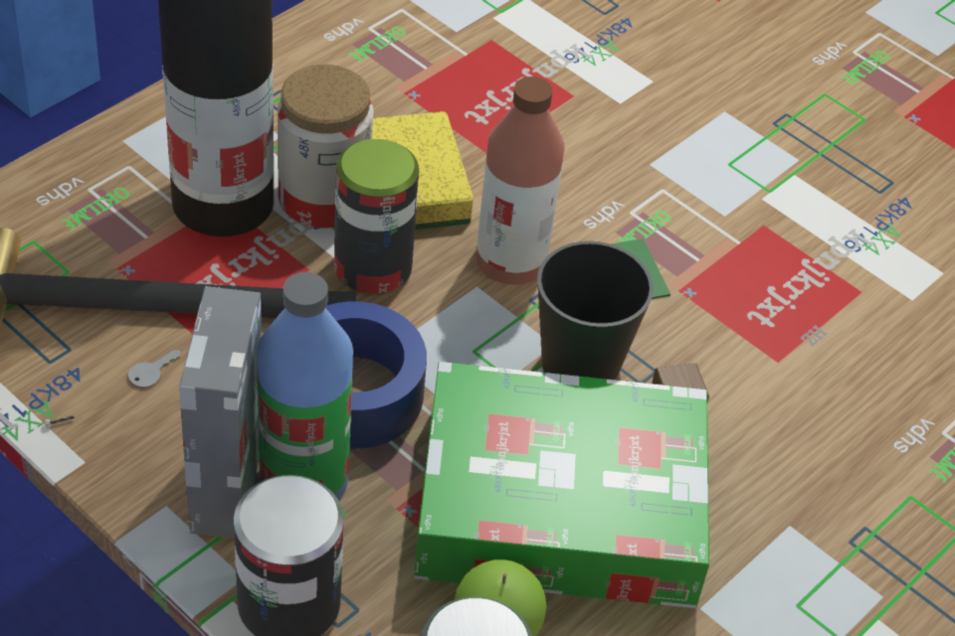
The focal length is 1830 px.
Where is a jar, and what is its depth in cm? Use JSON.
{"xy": [317, 137], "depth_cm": 149.0}
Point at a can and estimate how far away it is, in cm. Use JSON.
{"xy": [288, 556], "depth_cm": 121.4}
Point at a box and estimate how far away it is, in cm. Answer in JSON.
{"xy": [221, 408], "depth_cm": 123.9}
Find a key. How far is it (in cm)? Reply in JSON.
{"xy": [150, 371], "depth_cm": 144.8}
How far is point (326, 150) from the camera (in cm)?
149.7
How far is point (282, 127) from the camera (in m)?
1.506
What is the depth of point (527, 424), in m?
1.371
